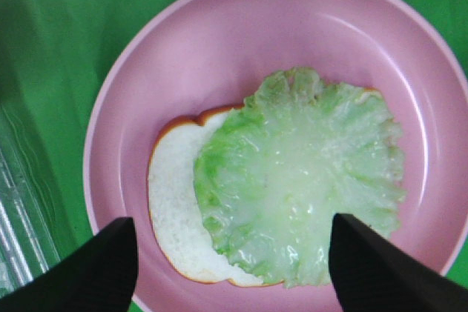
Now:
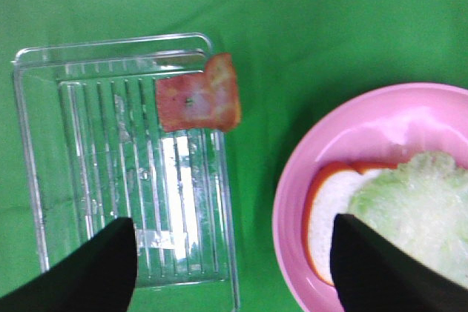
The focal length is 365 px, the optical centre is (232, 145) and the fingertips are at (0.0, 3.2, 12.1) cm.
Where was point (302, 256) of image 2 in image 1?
[160, 253]
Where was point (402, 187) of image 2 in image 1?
[257, 129]
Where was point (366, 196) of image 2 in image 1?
[213, 153]
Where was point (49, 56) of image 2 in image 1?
out of view
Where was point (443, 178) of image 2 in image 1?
[310, 103]
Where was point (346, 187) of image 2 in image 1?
[187, 147]
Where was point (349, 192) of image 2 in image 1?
[192, 153]
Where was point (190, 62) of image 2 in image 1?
out of view
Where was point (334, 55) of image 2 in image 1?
out of view
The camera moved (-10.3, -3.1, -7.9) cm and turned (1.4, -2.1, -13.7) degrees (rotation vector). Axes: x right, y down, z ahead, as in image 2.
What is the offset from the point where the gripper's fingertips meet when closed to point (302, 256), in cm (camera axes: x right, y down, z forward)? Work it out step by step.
Same point in image 1: (160, 253)
Lens distortion: small
Without the rotation = (160, 253) rotated by (-1.4, 2.1, 13.7) degrees = (149, 243)
Parallax in x = 149 - 302 = -153 px
Pixels from centre = 149 - 232 = -83 px
Depth = (focal length * move right - pixels from centre * move ahead) / parallax = (365 * (-10.3) - (-83) * (-7.9)) / (-153) = (-3759.5 - 655.7) / (-153) = -4415.2 / (-153) = 28.9 cm
Right of the camera = (x - centre x) * depth / focal length = (302 - 232) * 28.9 / 365 = 5.5 cm
Down from the camera = (y - centre y) * depth / focal length = (256 - 145) * 28.9 / 365 = 8.8 cm
From the fingertips = (right, down, depth) - fingertips = (5.5, 8.8, 28.9) - (0.0, 3.2, 12.1) = (5.5, 5.6, 16.8) cm
Between the fingers? no
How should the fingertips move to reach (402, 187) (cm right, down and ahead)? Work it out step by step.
Same point in image 1: (257, 129)
Lens distortion: small
Without the rotation = (257, 129) rotated by (-1.4, 2.1, 13.7) degrees = (272, 146)
Parallax in x = 272 - 402 = -130 px
Pixels from centre = 272 - 232 = 40 px
Depth = (focal length * move right - pixels from centre * move ahead) / parallax = (365 * (-10.3) - 40 * (-7.9)) / (-130) = (-3759.5 - (-316)) / (-130) = -3443.5 / (-130) = 26.5 cm
Right of the camera ~ 12.2 cm
Down from the camera ~ 3.0 cm
From the fingertips = (right, down, depth) - fingertips = (12.2, 3.0, 26.5) - (0.0, 3.2, 12.1) = (12.2, -0.2, 14.4) cm
Between the fingers? no
